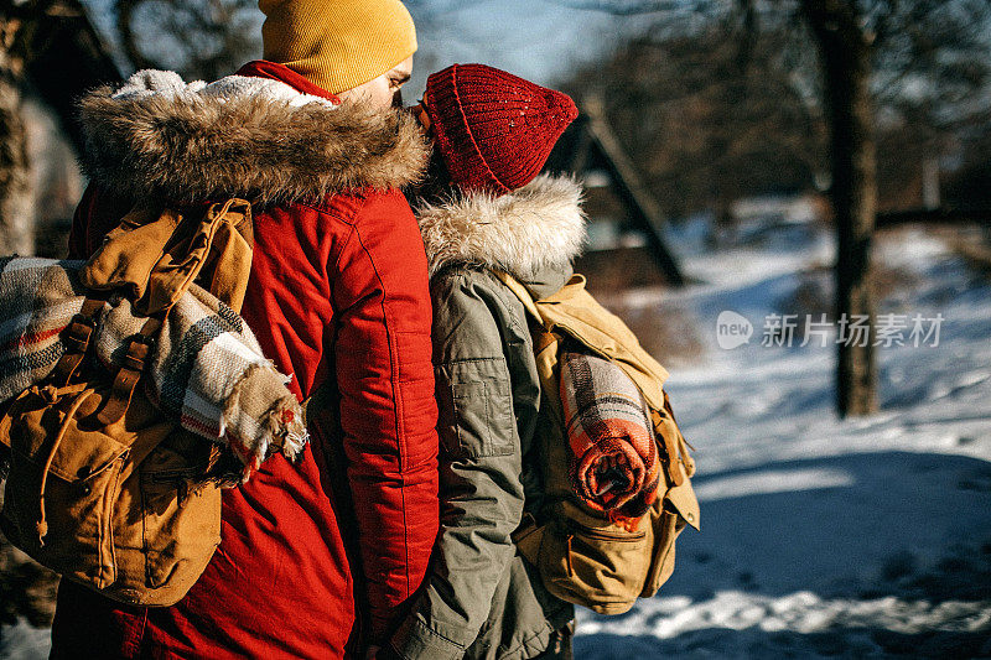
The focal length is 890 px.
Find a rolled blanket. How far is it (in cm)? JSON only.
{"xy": [608, 438], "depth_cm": 133.3}
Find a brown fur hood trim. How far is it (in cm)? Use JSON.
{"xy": [242, 140], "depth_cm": 120.5}
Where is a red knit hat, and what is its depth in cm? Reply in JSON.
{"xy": [494, 125], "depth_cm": 138.3}
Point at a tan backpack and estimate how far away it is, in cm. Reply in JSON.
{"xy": [563, 516], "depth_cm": 146.1}
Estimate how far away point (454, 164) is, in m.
1.413
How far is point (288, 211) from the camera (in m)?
1.263
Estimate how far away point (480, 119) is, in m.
1.381
